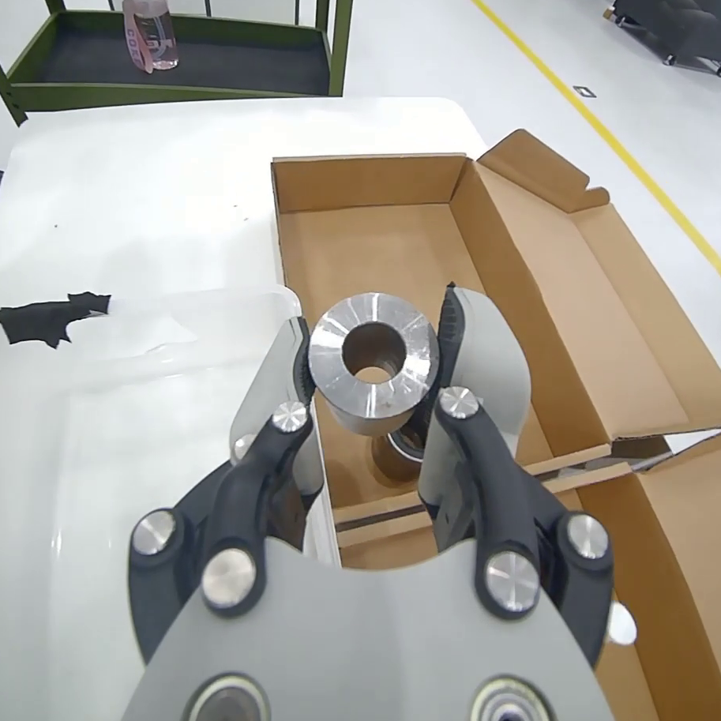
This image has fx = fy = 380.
**With the gripper opened to 8.9 centimetres, will the silver metal bushing at 373,327 fit between the fingers?**
yep

